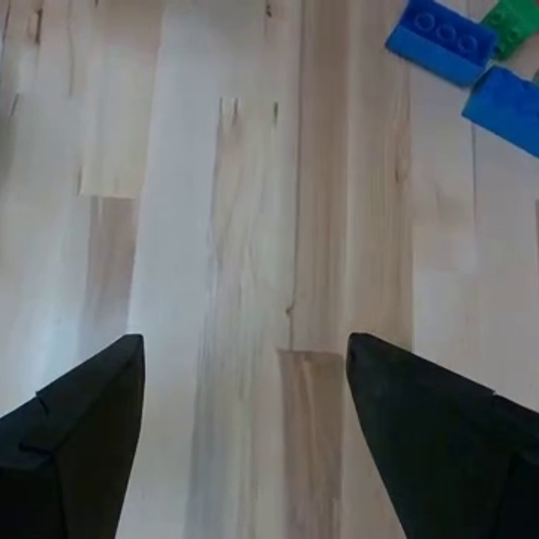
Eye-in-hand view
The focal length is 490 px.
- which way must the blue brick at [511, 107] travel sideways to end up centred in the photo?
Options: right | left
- left
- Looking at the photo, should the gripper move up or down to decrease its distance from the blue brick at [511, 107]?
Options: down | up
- up
